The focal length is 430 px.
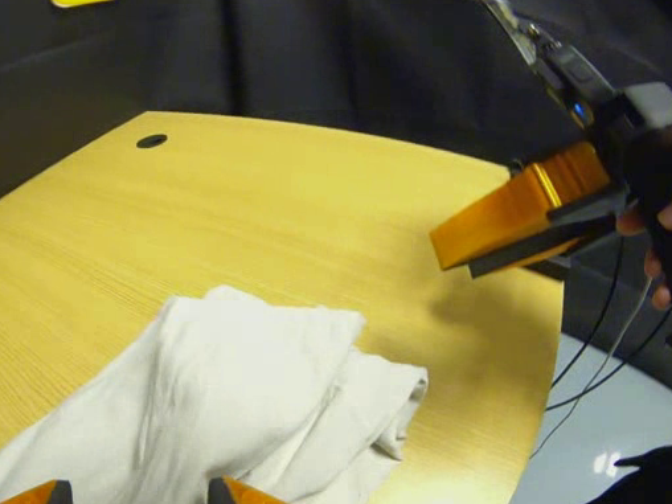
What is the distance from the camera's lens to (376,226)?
44.2cm

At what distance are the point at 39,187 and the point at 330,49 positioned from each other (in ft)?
2.184

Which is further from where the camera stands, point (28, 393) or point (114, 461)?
point (28, 393)

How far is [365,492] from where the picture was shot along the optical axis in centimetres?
19.6

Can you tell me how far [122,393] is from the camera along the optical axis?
0.232 metres

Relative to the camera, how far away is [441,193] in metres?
0.498

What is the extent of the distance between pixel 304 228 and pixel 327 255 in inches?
2.15

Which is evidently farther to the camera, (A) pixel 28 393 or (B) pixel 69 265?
(B) pixel 69 265

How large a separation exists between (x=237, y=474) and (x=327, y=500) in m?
0.060

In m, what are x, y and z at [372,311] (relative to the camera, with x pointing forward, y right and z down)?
(0.341, 0.031, 0.052)

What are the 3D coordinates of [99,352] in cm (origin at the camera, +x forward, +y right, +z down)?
(29.5, -18.8, 9.4)

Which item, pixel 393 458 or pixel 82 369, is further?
pixel 82 369

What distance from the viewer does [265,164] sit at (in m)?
0.567

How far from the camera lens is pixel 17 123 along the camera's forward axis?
48.8 cm

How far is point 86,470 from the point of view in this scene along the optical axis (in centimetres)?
17.6

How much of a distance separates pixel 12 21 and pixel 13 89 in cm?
12.6

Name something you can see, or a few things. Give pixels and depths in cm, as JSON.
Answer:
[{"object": "white cotton trousers", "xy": [203, 435], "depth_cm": 15.2}]

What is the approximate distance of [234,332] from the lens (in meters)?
0.215
